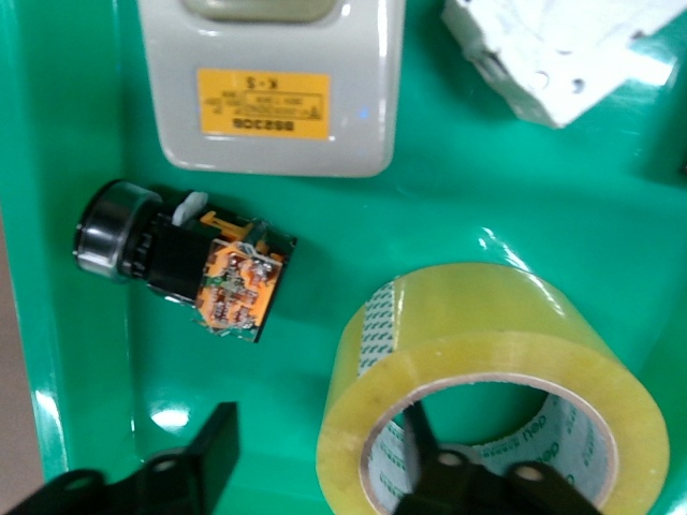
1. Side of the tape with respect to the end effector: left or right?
right
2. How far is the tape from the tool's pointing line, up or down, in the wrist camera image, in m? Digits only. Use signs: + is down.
-0.047
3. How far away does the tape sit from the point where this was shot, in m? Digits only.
0.123
